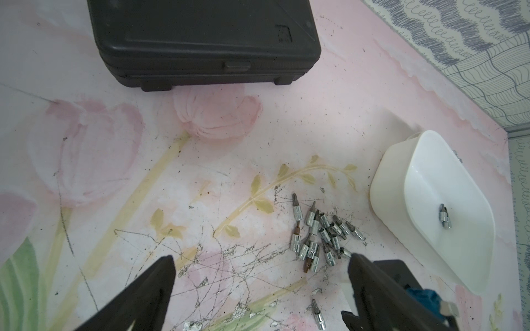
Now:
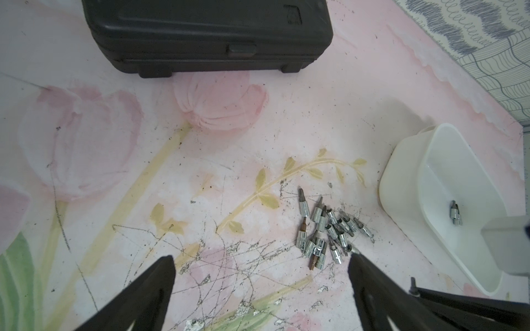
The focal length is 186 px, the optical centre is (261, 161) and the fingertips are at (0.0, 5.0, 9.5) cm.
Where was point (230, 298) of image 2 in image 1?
[227, 300]
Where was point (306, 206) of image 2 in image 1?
[299, 210]
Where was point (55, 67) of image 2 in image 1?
[63, 82]
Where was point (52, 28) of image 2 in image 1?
[61, 47]
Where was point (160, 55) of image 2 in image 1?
[161, 71]
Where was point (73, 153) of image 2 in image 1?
[78, 162]
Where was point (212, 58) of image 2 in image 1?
[209, 73]
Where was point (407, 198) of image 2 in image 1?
[397, 202]
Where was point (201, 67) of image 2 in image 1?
[199, 81]
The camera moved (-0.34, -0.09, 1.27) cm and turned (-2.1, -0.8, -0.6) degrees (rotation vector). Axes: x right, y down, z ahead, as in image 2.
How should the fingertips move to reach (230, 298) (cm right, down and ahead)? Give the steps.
Same point in image 1: (227, 300)
Lens distortion: small
Without the rotation = (227, 300) rotated by (2.1, 0.8, 0.6) degrees = (229, 289)
Disparity in y = 289 - 298 = -9 px, too small to triangulate
Estimated depth ≈ 20.0 cm
Right of the camera ≈ -3.4 cm
Down from the camera ≈ 13.8 cm
Offset = (right, down, depth) - fingertips = (-3.4, 13.8, 20.0) - (0.0, 5.0, 9.5) = (-3.4, 8.8, 10.5) cm
Between the fingers? no
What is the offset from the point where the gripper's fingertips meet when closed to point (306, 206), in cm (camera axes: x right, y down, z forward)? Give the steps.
Same point in image 1: (299, 210)
Lens distortion: small
Without the rotation = (299, 210) rotated by (2.1, 0.8, 0.6) degrees = (301, 203)
Disparity in x = 301 - 306 = -5 px, too small to triangulate
Estimated depth ≈ 23.7 cm
Right of the camera ≈ 5.6 cm
Down from the camera ≈ 5.3 cm
Offset = (right, down, depth) - fingertips = (5.6, 5.3, 23.7) - (0.0, 5.0, 9.5) = (5.6, 0.3, 14.2) cm
Between the fingers? no
